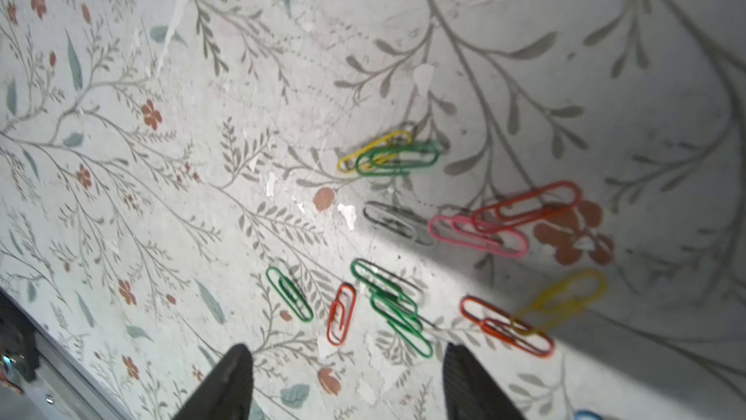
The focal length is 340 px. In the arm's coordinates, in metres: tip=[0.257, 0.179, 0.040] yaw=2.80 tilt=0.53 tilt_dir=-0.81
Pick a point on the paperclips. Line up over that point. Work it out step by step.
Paperclips: at (395, 308)
Where the gripper would land: (398, 299)
Error right in the picture ≈ -0.001 m
Error up in the picture ≈ -0.004 m
Picture right, in the arm's axes = (cos(yaw), sin(yaw)) = (cos(2.80), sin(2.80)) = (-0.942, 0.335)
Picture up, in the arm's axes = (-sin(yaw), cos(yaw)) = (-0.335, -0.942)
Move = error right × picture right + error up × picture up = -0.001 × (-0.942, 0.335) + (-0.004) × (-0.335, -0.942) = (0.002, 0.003) m
New position = tip + move = (0.257, 0.179) + (0.002, 0.003) = (0.259, 0.182) m
Length of the move = √(0.002² + 0.003²) = 0.004 m
Already lined up (within 0.02 m)? 0.004 < 0.02, so yes
